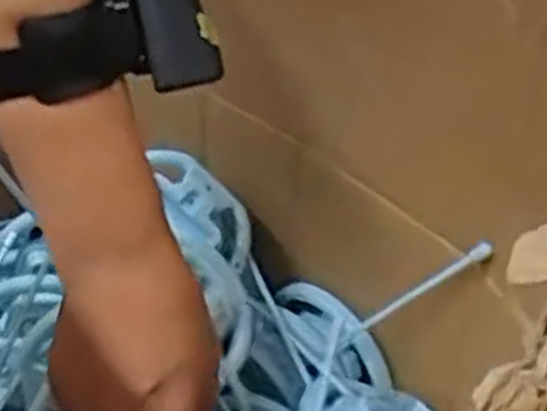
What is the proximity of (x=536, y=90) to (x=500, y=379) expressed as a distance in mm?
195

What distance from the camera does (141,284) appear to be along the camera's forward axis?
17.09 inches

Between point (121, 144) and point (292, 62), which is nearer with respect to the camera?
point (121, 144)

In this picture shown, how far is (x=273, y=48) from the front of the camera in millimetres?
537

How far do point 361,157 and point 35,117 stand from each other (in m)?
0.192

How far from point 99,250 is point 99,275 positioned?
0.011 meters

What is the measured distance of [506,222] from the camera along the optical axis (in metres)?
0.451

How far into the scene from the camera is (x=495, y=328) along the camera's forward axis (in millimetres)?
501

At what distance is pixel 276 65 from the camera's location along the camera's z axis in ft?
1.778

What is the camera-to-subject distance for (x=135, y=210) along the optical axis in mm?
429

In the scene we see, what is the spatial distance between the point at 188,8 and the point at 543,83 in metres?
0.151

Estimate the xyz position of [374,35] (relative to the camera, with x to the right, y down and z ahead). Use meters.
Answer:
(0.050, -0.085, 0.493)

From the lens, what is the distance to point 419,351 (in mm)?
563

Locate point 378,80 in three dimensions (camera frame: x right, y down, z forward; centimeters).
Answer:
(5.3, -6.3, 50.2)

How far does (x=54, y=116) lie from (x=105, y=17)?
4.9cm

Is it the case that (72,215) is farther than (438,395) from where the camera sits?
No

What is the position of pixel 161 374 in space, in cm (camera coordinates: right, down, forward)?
(-5.0, 7.6, 43.8)

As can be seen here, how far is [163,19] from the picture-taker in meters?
0.421

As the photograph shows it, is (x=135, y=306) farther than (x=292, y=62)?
No

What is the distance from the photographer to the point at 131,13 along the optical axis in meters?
0.420

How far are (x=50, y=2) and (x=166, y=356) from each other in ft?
0.537
